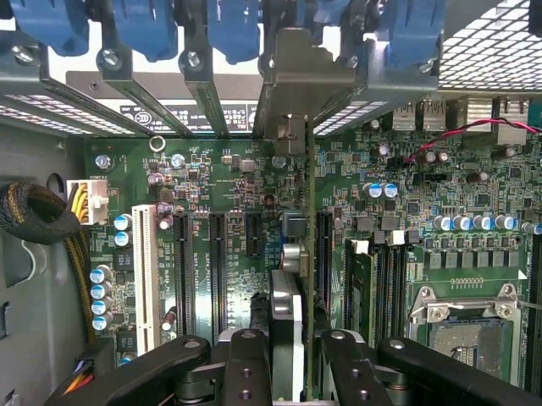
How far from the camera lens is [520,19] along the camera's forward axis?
0.308ft

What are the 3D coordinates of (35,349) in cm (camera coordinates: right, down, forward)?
(-11.0, 6.7, 15.5)

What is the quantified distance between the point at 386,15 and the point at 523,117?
0.145m

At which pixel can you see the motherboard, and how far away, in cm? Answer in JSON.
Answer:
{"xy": [219, 203], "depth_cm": 19.5}

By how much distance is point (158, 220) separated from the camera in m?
0.189

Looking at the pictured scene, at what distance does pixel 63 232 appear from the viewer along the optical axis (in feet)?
0.469

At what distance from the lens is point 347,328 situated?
203 millimetres

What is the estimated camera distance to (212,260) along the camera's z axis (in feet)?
0.642

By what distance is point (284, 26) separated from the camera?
8.4 centimetres

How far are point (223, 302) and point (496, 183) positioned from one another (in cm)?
18.5

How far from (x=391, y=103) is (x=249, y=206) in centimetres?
11.0

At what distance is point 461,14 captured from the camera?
90 millimetres

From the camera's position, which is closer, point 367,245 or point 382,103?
point 382,103

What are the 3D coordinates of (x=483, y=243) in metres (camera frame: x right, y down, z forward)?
(0.136, 0.023, 0.210)

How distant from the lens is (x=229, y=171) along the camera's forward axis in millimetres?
195

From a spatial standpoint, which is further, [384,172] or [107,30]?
[384,172]

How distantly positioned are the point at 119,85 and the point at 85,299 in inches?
5.83

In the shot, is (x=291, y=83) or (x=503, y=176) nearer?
(x=291, y=83)

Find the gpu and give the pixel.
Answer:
(293, 255)
